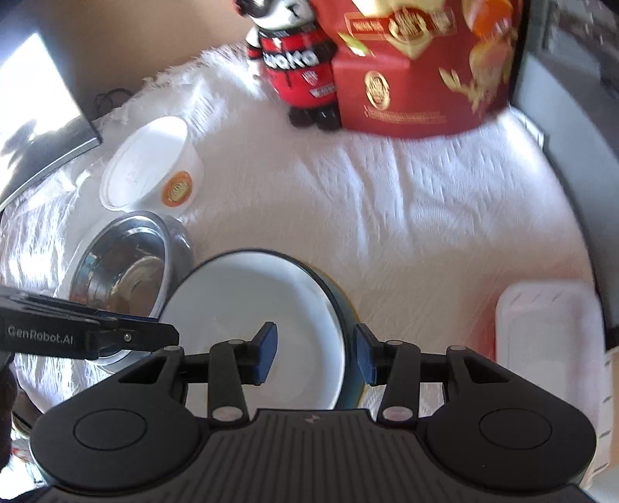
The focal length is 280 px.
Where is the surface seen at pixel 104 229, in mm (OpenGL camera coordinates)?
(-251, 38, -280)

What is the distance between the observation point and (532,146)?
249 millimetres

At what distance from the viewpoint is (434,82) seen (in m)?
0.242

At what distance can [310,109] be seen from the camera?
336mm

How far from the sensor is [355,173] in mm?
314

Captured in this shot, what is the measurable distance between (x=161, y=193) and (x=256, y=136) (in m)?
0.157

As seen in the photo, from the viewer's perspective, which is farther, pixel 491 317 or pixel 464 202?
pixel 464 202

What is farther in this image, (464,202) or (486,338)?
(464,202)

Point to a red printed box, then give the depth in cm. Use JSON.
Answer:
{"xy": [422, 74], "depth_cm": 23.2}

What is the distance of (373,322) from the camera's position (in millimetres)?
240

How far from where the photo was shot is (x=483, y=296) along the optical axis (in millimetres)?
225

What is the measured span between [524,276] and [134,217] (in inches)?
16.15

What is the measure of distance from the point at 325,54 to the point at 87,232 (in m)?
0.418

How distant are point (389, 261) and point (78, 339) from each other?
0.808 ft

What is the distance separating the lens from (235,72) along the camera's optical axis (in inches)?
14.06

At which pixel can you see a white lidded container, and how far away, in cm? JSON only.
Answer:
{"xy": [549, 329], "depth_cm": 19.0}

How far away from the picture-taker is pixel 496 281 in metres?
0.227

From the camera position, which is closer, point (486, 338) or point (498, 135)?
point (486, 338)

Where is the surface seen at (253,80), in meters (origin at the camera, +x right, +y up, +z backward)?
(-0.078, 0.239, -0.324)
